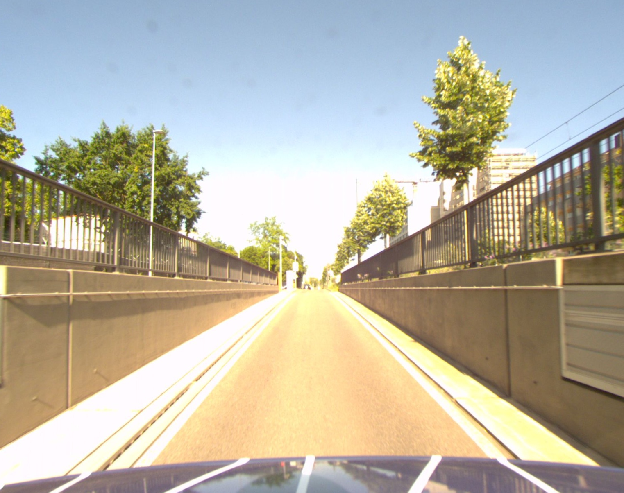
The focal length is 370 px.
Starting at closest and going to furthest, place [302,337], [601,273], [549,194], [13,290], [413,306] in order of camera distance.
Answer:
[601,273]
[13,290]
[549,194]
[413,306]
[302,337]

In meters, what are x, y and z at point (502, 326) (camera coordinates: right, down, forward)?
(2.13, 0.90, 4.13)

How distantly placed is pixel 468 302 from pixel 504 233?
1043mm

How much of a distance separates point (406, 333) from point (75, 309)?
6.65m

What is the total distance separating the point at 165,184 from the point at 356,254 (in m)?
20.6

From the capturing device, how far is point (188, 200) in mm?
36265

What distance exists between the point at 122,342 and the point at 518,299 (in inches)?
201

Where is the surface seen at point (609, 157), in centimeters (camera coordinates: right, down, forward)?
(3919, -1168, 5013)

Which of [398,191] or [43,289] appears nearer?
[43,289]

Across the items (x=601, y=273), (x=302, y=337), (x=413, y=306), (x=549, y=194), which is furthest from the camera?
(x=302, y=337)

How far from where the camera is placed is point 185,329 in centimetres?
782

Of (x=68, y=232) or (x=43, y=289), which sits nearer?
(x=43, y=289)

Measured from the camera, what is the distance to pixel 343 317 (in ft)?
40.6

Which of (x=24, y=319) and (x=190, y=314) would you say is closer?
(x=24, y=319)

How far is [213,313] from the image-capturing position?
10.1 m

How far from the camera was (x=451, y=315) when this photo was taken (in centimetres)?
577

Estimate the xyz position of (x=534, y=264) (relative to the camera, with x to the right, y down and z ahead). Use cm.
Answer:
(240, 20, 404)

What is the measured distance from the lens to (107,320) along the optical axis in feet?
15.9

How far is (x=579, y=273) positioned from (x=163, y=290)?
6163 millimetres

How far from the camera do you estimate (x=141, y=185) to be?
115 ft

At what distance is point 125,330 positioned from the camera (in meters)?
5.29

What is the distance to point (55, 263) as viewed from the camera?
4.30 m

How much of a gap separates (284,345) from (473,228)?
15.3ft
